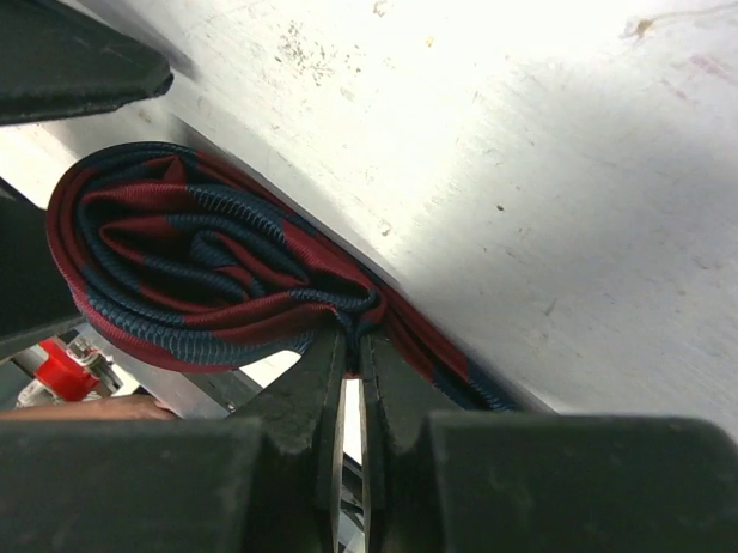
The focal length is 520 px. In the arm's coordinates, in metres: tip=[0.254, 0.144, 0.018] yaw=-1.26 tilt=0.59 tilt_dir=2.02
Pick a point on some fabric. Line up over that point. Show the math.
Fabric: at (207, 277)
Where the gripper would land: (366, 310)
Error right in the image ≈ -0.032 m
Error up in the image ≈ 0.023 m
Image right, in the arm's axes = (cos(yaw), sin(yaw)) = (cos(-1.26), sin(-1.26)) = (0.306, -0.952)
Image up, in the arm's axes = (-sin(yaw), cos(yaw)) = (0.952, 0.306)
Move = error right × image right + error up × image up = -0.032 × (0.306, -0.952) + 0.023 × (0.952, 0.306) = (0.012, 0.038) m
Target = tip + move = (0.254, 0.144) + (0.012, 0.038) = (0.266, 0.182) m
Length of the move = √(0.012² + 0.038²) = 0.040 m
Already lined up (within 0.02 m)? 0.040 ≥ 0.02, so no
